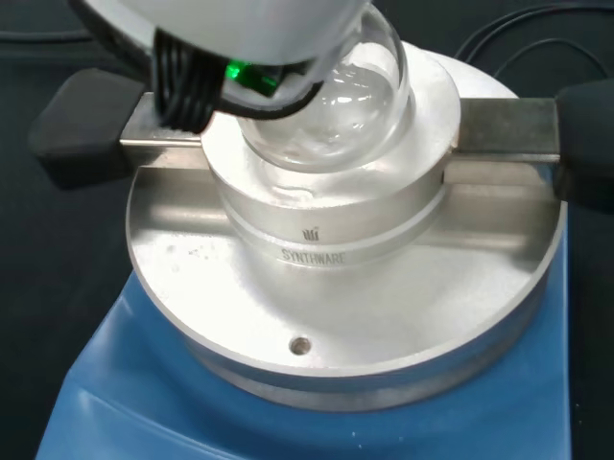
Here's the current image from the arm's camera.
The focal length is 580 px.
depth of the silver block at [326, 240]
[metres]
Estimated at 0.168 metres.

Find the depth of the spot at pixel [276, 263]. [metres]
It's about 0.181 metres away.

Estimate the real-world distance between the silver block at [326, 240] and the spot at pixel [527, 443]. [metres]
~0.082 metres

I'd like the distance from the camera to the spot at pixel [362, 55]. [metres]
I'd say 0.158 metres.

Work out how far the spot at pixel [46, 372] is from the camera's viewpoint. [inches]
I'd say 10.5 inches.

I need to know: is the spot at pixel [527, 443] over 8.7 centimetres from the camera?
Yes.

